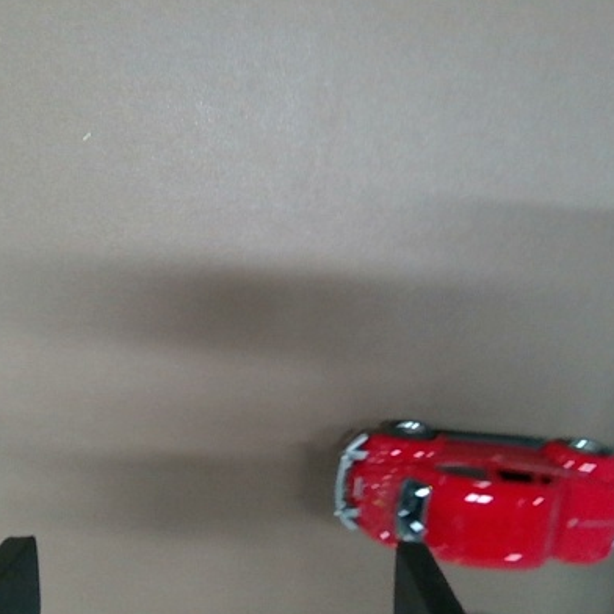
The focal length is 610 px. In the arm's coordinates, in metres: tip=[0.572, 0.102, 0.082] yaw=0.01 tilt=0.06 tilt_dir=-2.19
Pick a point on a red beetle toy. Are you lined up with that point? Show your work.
Red beetle toy: at (486, 498)
Going straight down, the gripper lands at: (241, 447)
Gap right in the picture ≈ 0.089 m
Gap up in the picture ≈ -0.007 m
Picture right, in the arm's axes = (cos(yaw), sin(yaw)) = (cos(0.01), sin(0.01)) = (1.000, 0.010)
Picture up, in the arm's axes = (-sin(yaw), cos(yaw)) = (-0.010, 1.000)
Move = gap right * picture right + gap up * picture up = 0.089 * (1.000, 0.010) + (-0.007) * (-0.010, 1.000) = (0.089, -0.006) m
Goal = tip + move = (0.572, 0.102) + (0.089, -0.006) = (0.661, 0.096) m
Length of the move = sqrt(0.089^2 + (-0.006)^2) = 0.089 m
Lined up (within 0.02 m)? 0.089 >= 0.02, so no
